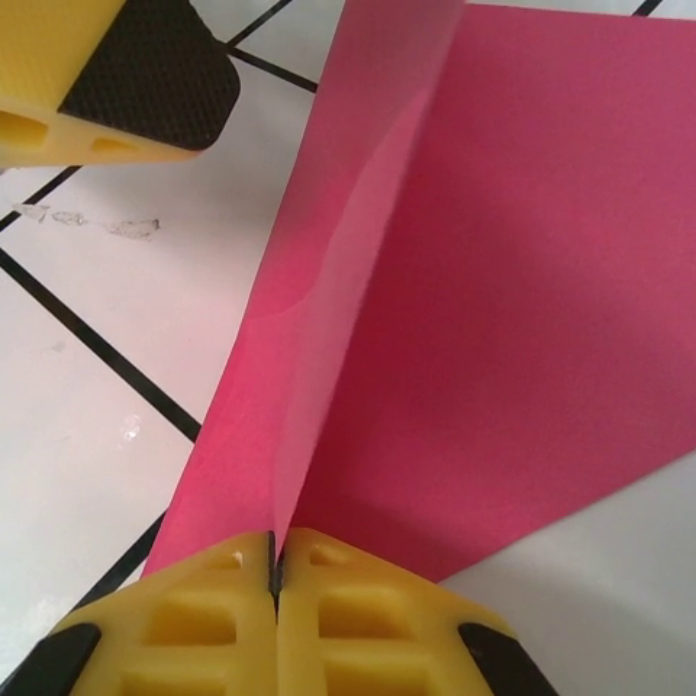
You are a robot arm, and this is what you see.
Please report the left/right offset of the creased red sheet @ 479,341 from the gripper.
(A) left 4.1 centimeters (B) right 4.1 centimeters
B
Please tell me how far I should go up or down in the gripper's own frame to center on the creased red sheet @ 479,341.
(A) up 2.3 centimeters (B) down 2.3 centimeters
A
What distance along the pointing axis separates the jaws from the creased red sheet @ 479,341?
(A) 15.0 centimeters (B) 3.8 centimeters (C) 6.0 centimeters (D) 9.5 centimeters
B
